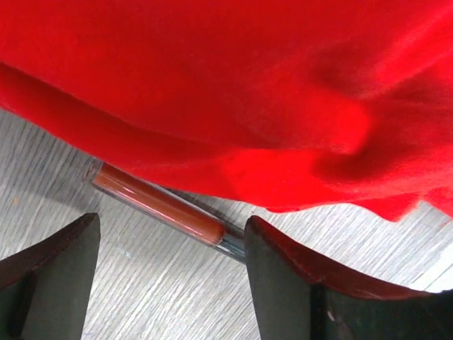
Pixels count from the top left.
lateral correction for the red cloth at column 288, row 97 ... right 1.0in
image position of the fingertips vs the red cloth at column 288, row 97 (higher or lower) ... lower
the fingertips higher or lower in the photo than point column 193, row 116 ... lower
